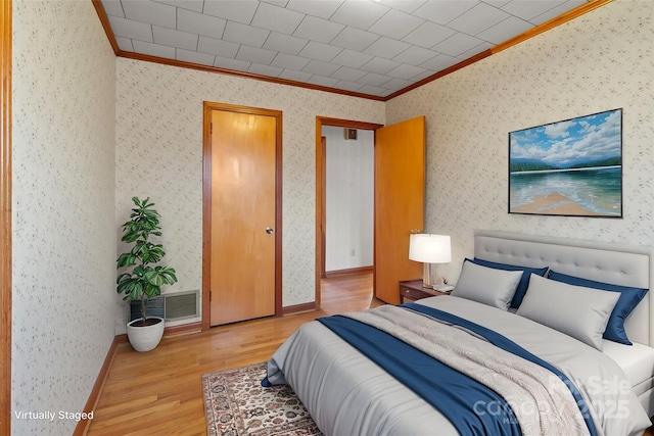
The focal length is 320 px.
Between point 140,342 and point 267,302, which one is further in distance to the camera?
point 267,302

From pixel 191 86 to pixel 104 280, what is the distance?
80.5 inches

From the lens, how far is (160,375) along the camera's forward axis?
100 inches

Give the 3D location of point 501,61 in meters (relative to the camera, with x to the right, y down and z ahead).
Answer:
(1.58, -1.42, 2.95)

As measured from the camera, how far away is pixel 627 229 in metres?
2.17

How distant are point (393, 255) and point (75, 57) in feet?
11.5

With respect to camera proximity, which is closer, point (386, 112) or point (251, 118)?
point (251, 118)

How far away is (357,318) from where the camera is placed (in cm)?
226

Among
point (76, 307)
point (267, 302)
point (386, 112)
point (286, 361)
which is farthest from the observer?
point (386, 112)

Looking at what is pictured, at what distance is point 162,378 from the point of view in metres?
2.50

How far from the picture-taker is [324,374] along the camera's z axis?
5.77ft

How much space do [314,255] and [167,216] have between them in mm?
1717

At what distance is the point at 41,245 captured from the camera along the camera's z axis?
1377mm

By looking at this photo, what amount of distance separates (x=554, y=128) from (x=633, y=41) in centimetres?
66

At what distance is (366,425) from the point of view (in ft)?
4.47

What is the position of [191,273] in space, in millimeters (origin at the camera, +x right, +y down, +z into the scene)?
(-1414, 576, 3383)

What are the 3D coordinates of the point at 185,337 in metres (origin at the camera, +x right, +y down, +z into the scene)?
(-1.43, 1.21, 3.27)

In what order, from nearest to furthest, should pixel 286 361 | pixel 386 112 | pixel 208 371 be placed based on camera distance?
pixel 286 361, pixel 208 371, pixel 386 112

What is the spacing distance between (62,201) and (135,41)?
1938 millimetres

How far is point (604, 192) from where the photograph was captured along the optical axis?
7.46 feet

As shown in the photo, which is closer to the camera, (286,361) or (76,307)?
(76,307)

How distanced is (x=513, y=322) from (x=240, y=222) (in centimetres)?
272

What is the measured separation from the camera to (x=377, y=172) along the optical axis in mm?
4422
